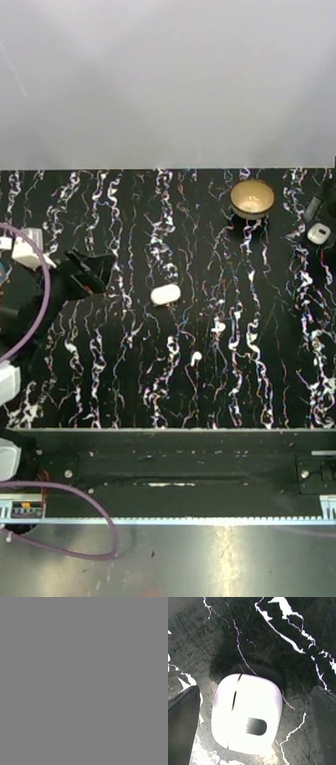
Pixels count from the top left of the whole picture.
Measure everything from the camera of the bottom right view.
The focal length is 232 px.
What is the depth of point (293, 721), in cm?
16.5
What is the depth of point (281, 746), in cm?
17.2
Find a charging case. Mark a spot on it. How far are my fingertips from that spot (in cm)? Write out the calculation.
Where the fingertips would meet: pixel (253, 690), depth: about 14.9 cm
Charging case: pixel (244, 715), depth: about 14.2 cm
Ahead = object depth - fingertip depth = 14.2 - 14.9 = -0.7 cm
Right of the fingertips: about -0.6 cm
Down from the fingertips: about 1.5 cm
Distance = sqrt(ahead^2 + right^2 + down^2) = sqrt((-0.7)^2 + (-0.6)^2 + 1.5^2) = 1.8 cm
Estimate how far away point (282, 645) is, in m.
0.151
